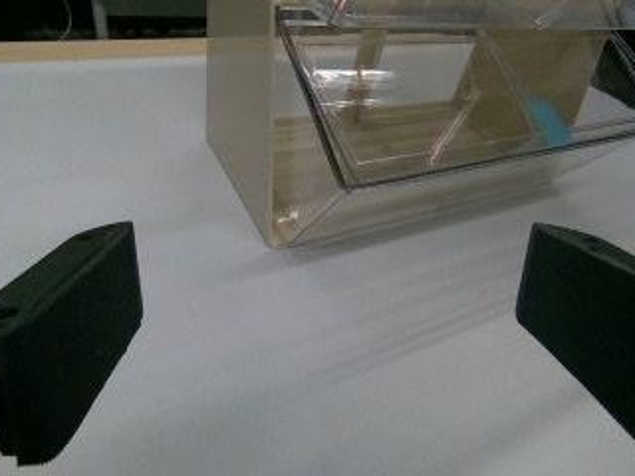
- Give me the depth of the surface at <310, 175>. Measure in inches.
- 9.4 in, roughly.
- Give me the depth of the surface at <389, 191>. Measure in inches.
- 9.0 in, roughly.
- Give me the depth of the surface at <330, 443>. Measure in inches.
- 7.2 in, roughly.
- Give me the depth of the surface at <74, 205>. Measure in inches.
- 10.0 in, roughly.
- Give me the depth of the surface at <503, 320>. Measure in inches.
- 10.0 in, roughly.
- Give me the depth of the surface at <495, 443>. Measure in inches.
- 7.8 in, roughly.
